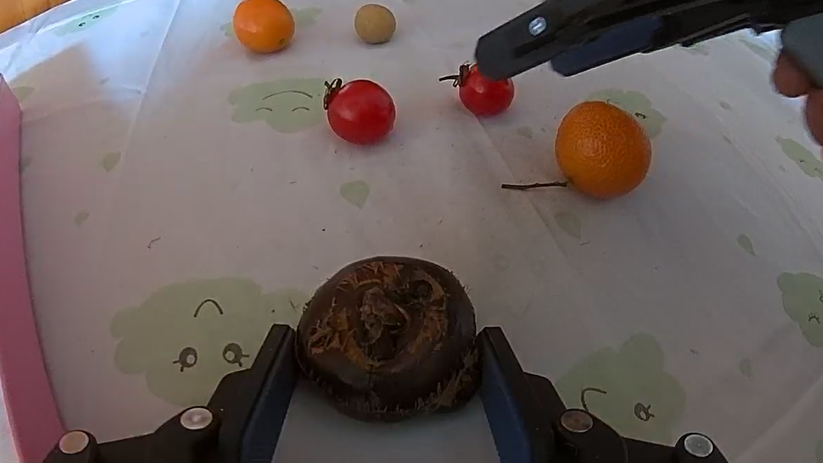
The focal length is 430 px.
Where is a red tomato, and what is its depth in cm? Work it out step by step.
Position in the image: (358, 109)
Endpoints: (327, 111), (395, 111)
Size in pixels = 395 - 327 = 68 px
Actual size ≈ 2.8 cm
Depth = focal length · actual size / size in pixels = 430 · 2.8 / 68 = 17.7 cm
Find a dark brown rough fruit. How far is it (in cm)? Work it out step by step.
Position in the image: (389, 330)
Endpoints: (295, 349), (475, 329)
Size in pixels = √((475 - 295)² + (349 - 329)²) = 181 px
Actual size ≈ 4.8 cm
Depth = focal length · actual size / size in pixels = 430 · 4.8 / 181 = 11.4 cm
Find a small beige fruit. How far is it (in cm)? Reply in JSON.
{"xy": [374, 21], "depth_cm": 23.1}
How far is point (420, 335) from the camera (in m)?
0.105
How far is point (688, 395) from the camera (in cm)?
11.2
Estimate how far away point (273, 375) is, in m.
0.092
